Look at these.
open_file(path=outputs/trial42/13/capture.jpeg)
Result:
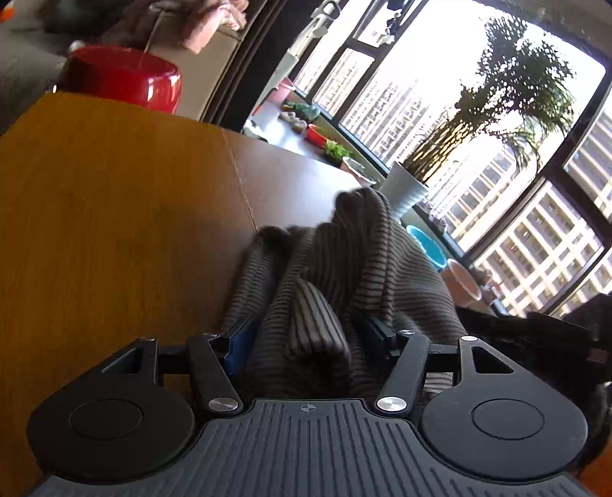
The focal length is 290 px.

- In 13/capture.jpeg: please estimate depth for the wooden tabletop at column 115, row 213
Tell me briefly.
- I'd estimate 0.18 m.
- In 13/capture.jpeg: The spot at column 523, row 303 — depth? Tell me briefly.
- That's 1.61 m.
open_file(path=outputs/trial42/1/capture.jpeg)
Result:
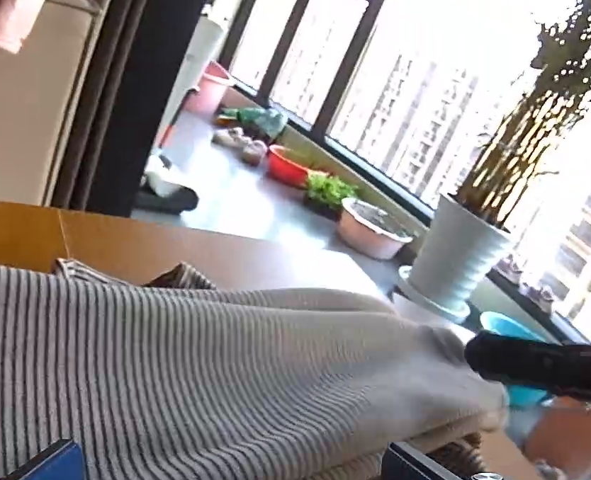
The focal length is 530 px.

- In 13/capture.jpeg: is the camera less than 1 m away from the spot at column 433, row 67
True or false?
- false
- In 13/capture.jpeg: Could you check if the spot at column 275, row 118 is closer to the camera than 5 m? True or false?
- true
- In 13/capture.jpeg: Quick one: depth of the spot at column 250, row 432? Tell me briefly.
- Close to 0.05 m.
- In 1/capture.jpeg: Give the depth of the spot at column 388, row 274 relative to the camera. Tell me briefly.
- Roughly 2.11 m.
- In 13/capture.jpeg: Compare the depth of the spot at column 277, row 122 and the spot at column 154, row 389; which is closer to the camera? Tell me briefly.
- The spot at column 154, row 389.
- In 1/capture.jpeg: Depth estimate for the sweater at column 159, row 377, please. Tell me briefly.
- 0.15 m or so.
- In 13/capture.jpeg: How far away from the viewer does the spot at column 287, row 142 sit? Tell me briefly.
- 2.27 m, roughly.
